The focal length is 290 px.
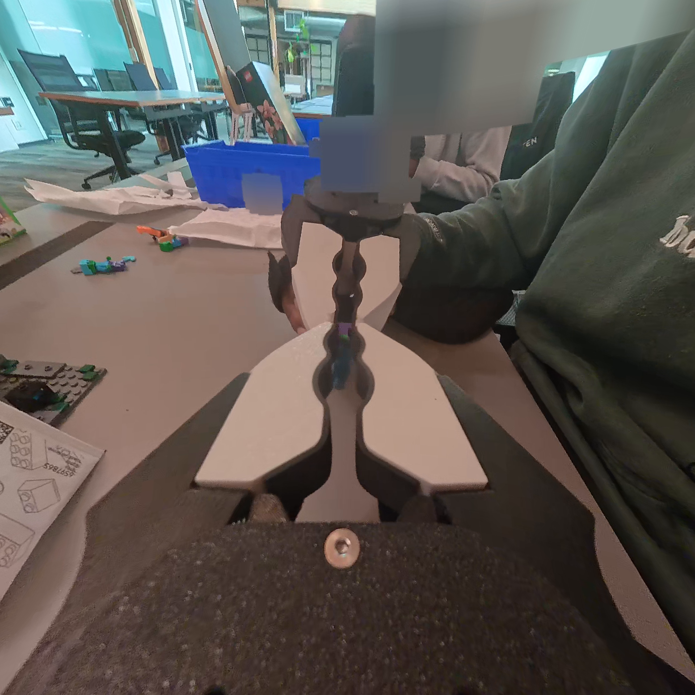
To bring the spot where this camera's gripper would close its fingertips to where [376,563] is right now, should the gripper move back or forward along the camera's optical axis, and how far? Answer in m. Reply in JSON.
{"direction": "back", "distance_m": 0.096}

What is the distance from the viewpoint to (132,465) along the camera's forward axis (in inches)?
7.61

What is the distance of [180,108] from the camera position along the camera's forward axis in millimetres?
2987

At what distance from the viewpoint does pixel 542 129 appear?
873 mm

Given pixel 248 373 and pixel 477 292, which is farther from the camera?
pixel 477 292

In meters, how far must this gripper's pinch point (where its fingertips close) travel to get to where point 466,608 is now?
0.11

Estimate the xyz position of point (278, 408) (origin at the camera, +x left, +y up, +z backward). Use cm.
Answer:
(1.9, -1.7, -8.1)

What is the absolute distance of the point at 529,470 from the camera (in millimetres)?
67

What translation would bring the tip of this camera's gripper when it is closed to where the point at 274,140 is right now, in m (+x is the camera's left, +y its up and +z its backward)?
(0.236, 0.660, -0.802)

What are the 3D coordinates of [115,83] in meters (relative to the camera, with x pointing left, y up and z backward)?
(3.761, 4.290, -4.730)

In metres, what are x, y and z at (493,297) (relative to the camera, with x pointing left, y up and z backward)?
(-0.177, 0.061, -0.352)

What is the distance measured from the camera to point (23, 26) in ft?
12.48

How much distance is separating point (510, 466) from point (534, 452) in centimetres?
18.8

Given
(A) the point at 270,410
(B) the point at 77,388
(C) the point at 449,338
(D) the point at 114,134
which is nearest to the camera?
(A) the point at 270,410

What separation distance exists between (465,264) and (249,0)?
7.54 metres

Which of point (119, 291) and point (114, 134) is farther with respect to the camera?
point (114, 134)

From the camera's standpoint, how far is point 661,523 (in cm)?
16.4

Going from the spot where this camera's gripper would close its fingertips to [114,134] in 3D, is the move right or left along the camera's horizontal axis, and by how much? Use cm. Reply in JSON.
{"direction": "left", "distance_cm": 200.0}

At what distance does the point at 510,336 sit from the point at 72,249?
62.3cm

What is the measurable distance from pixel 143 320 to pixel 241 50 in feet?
3.56

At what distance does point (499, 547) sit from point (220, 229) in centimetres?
50.0

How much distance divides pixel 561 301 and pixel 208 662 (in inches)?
10.90

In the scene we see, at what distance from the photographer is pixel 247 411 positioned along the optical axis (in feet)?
0.26

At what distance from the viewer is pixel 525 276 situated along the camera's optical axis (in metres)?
0.37

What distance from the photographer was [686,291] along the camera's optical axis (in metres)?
0.15

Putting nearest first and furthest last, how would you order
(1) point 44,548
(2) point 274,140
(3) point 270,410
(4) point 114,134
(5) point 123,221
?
(3) point 270,410, (1) point 44,548, (5) point 123,221, (2) point 274,140, (4) point 114,134

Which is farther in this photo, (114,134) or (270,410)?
(114,134)
